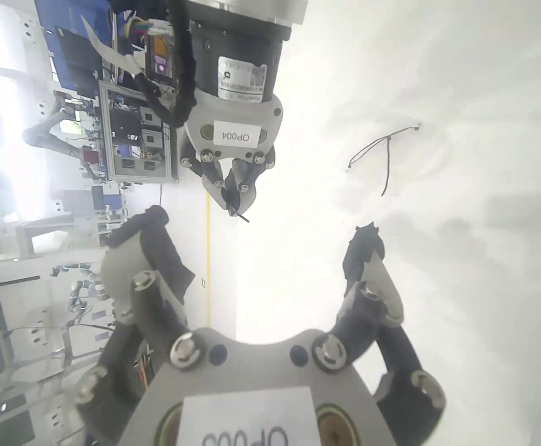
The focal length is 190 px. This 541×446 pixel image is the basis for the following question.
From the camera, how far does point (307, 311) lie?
42.6cm

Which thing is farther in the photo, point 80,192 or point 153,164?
point 80,192

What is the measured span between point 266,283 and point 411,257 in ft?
1.162

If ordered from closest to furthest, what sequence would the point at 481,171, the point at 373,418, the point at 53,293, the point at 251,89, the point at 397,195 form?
the point at 373,418
the point at 251,89
the point at 481,171
the point at 397,195
the point at 53,293

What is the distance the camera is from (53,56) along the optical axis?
2246 millimetres

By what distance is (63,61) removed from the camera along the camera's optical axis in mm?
2279

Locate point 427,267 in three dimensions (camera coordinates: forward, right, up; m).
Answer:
(0.258, 0.229, -0.062)

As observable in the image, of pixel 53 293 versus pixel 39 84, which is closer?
pixel 39 84

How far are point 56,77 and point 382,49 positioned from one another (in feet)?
14.145

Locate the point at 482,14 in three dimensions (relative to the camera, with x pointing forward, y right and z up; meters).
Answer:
(0.205, 0.242, 0.225)

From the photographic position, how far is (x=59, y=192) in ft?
13.455

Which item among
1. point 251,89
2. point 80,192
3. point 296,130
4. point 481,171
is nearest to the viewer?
point 251,89

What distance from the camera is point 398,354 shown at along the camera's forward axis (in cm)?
7.6

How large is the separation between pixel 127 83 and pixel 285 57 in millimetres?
3081

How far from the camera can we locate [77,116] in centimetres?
269.5

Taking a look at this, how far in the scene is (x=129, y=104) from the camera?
262.7 cm

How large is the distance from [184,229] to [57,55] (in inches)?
100.93

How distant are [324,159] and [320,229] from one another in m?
0.138

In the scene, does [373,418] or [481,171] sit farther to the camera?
[481,171]

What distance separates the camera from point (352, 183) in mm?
327

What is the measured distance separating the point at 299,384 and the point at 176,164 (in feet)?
11.313

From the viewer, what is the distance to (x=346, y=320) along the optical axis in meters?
0.075

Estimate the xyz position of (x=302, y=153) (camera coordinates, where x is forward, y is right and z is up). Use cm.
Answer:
(40.1, 9.1, 14.5)
